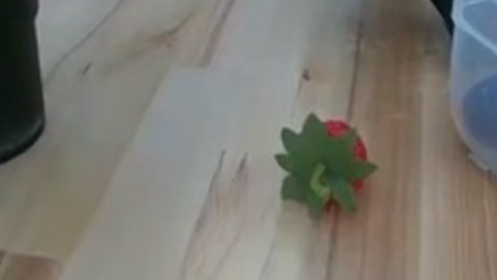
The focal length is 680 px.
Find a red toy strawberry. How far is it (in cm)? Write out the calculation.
Position in the image: (325, 158)
Edges: (286, 147), (361, 184)
Span in the image = √((361 - 286)² + (184 - 147)²) = 84 px
Real span ≈ 3.3 cm
Depth = focal length × real span / span in the image = 680 × 3.3 / 84 = 26.7 cm
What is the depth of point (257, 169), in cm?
29.9
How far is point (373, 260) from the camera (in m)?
0.26
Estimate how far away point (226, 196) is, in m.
0.29
